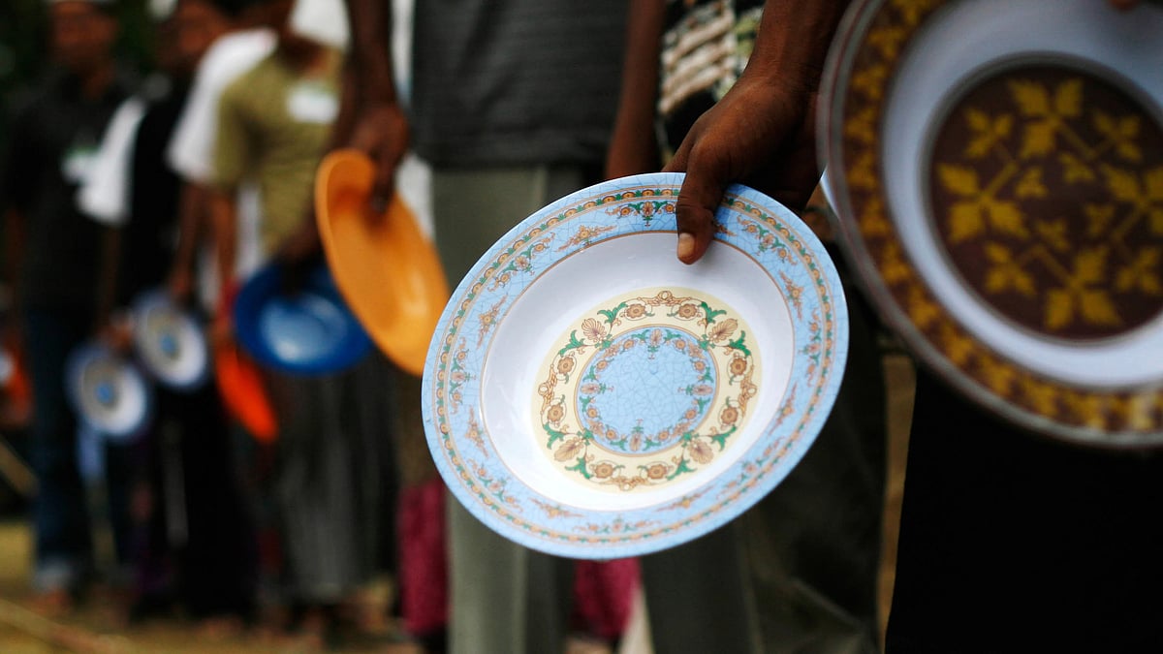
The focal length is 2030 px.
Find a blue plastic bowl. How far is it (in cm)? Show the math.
Pixel: (298, 324)
Opposite edges: (235, 300), (368, 351)
Span in the image = √((368 - 235)² + (351 - 300)²) = 142 px
Physical span ≈ 26.4 cm
Distance = focal length × physical span / span in the image = 2030 × 26.4 / 142 = 377.4 cm
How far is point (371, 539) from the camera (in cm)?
483.1
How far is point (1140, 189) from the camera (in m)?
2.244
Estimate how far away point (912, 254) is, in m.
2.213
